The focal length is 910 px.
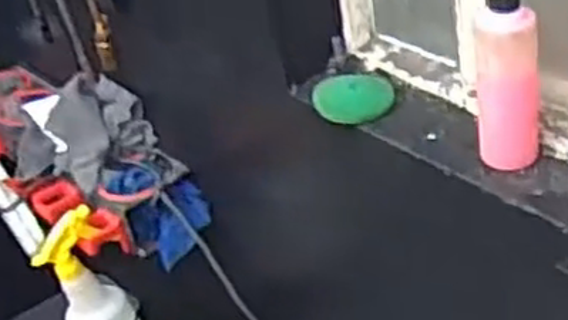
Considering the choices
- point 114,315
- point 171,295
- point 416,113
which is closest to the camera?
point 416,113

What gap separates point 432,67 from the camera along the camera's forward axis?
91.3 cm

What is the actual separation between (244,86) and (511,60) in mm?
446

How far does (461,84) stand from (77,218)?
1.984 ft

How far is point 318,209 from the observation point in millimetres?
1212

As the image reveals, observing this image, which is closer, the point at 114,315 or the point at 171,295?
the point at 114,315

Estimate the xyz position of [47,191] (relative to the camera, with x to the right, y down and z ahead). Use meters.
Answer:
(-0.324, 0.044, 1.348)

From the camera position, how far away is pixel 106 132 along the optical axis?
4.338 feet

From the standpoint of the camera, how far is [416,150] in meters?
0.85

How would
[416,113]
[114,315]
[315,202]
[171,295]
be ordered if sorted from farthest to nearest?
1. [171,295]
2. [114,315]
3. [315,202]
4. [416,113]

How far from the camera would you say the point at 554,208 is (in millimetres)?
740

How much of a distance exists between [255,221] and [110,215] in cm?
19.7

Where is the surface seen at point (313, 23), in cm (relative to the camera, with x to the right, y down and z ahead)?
(3.2, -14.2, 95.7)

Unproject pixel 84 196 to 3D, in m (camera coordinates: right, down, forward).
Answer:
(-0.268, 0.051, 1.318)

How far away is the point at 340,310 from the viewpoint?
127.9cm

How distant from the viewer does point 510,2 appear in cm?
72.6

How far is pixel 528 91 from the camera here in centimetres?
75.6

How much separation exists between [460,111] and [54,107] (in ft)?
2.13

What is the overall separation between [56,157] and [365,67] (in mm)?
531

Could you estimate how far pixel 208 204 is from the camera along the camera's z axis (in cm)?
129.9

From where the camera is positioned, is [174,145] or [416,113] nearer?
[416,113]

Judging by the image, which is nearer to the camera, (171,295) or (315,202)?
(315,202)

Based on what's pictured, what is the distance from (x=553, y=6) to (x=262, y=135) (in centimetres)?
48.2
